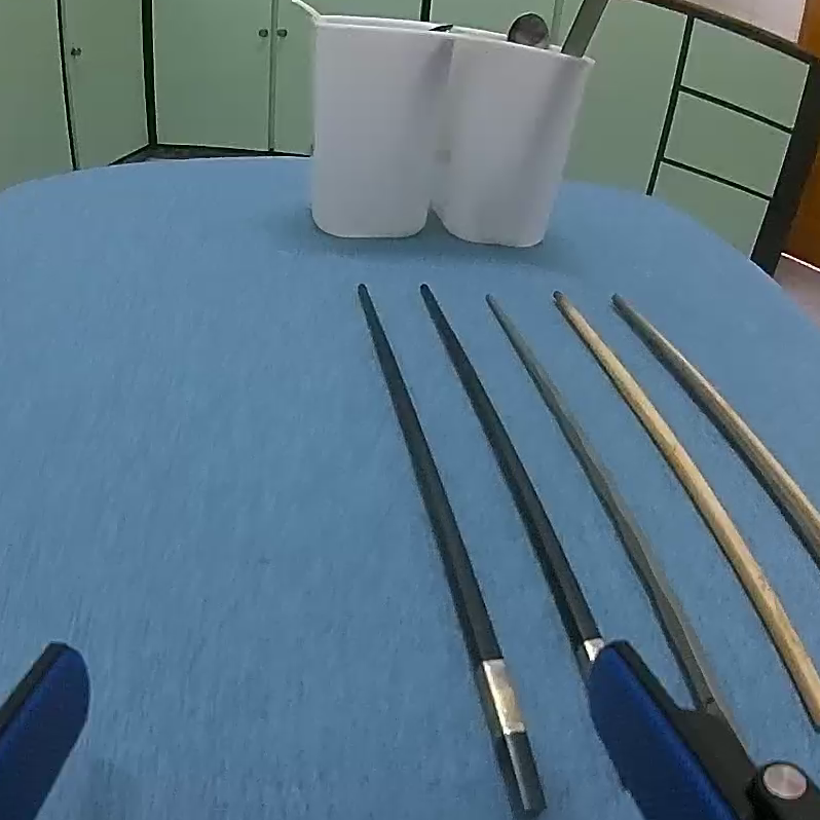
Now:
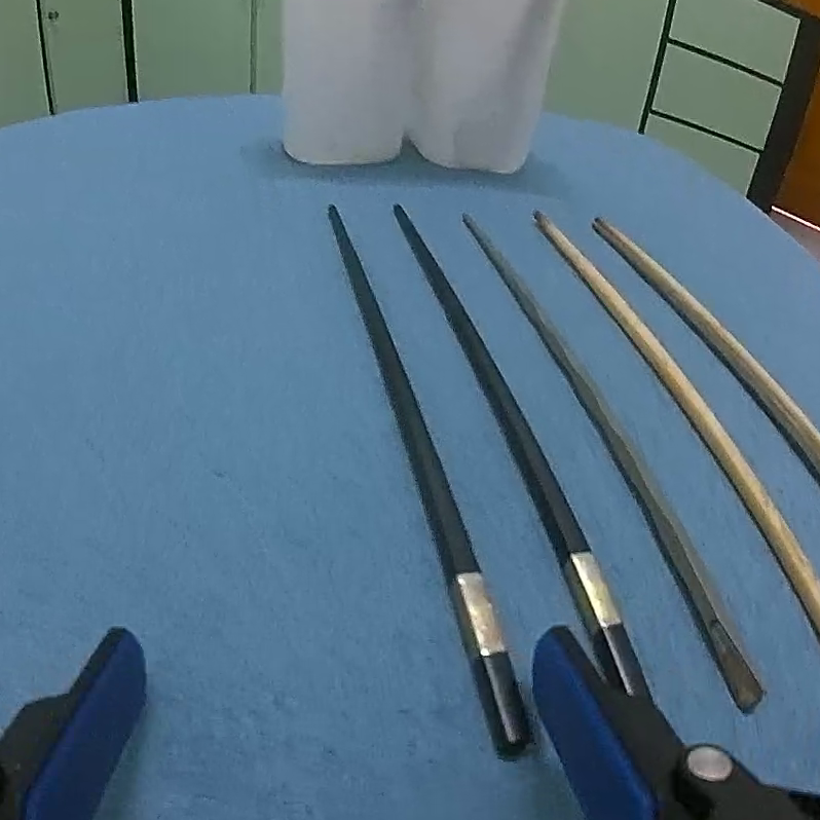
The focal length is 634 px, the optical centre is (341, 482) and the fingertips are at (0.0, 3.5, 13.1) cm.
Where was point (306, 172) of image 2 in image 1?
[335, 246]
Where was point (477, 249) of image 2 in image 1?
[500, 332]
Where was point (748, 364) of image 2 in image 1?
[752, 442]
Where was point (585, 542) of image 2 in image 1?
[595, 627]
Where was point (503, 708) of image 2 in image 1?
[522, 781]
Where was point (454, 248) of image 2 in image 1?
[478, 331]
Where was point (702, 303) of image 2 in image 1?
[710, 383]
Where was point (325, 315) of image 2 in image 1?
[352, 396]
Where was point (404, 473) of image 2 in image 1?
[431, 560]
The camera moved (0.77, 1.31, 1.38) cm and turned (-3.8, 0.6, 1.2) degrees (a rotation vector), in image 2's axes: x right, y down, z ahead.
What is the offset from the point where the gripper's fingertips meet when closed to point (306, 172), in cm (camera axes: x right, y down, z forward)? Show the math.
Match in image 1: (335, 246)
Lens distortion: too large to triangulate
Depth by eye ≈ 30.4 cm
Right of the camera ≈ -1.8 cm
Down from the camera ≈ -16.3 cm
From the fingertips = (right, down, depth) - fingertips = (-1.8, -16.3, 30.4) - (0.0, 3.5, 13.1) = (-1.8, -19.8, 17.3) cm
Between the fingers? no
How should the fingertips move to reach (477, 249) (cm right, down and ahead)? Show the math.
Match in image 1: (500, 332)
Lens distortion: too large to triangulate
Depth by eye ≈ 25.7 cm
Right of the camera ≈ 5.9 cm
Down from the camera ≈ -10.1 cm
From the fingertips = (right, down, depth) - fingertips = (5.9, -10.1, 25.7) - (0.0, 3.5, 13.1) = (5.9, -13.6, 12.6) cm
Between the fingers? no
